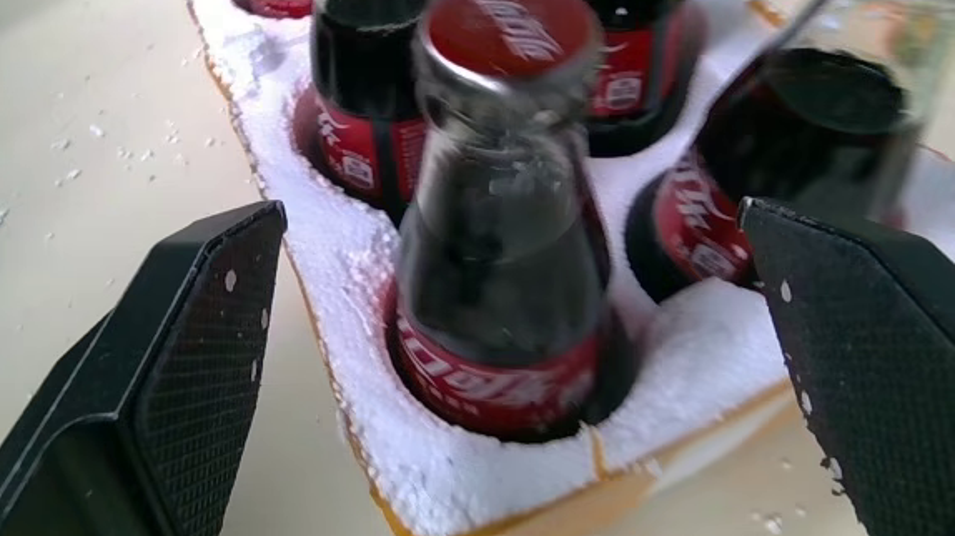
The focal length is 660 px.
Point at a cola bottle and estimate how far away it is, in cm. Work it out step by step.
Position in the image: (816, 129)
Edges: (766, 50), (911, 157)
Size in the image = sqrt((911 - 766)^2 + (157 - 50)^2) = 180 px
Physical size: about 4.1 cm
Distance from the camera = focal length * physical size / size in the image = 660 * 4.1 / 180 = 15.0 cm
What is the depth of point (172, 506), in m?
0.063
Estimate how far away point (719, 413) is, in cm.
14.5
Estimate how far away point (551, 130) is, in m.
0.107
